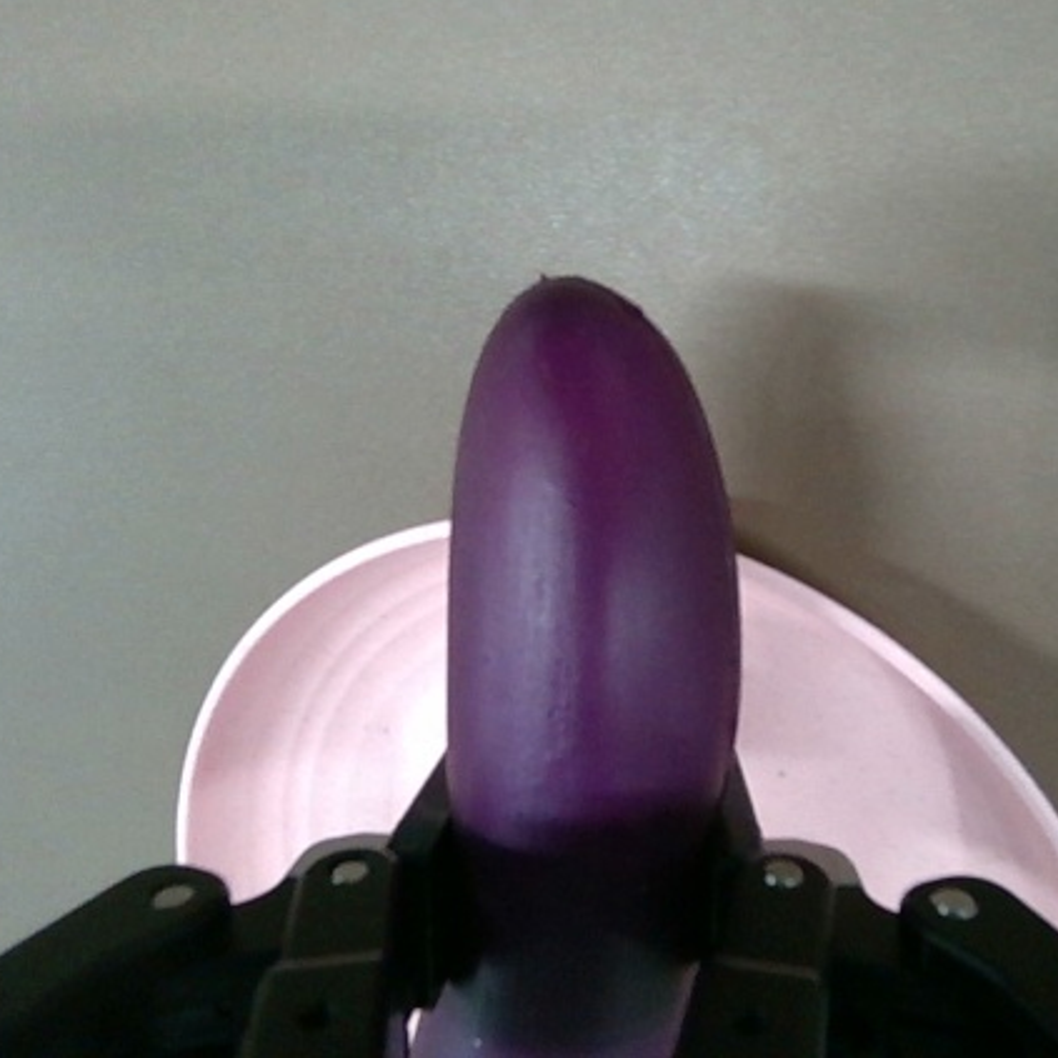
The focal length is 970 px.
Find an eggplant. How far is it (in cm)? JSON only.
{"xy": [596, 556], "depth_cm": 10.7}
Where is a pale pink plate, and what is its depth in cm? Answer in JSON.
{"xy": [318, 734], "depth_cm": 21.8}
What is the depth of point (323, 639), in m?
0.204
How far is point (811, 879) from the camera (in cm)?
11.7
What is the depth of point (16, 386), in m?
0.240
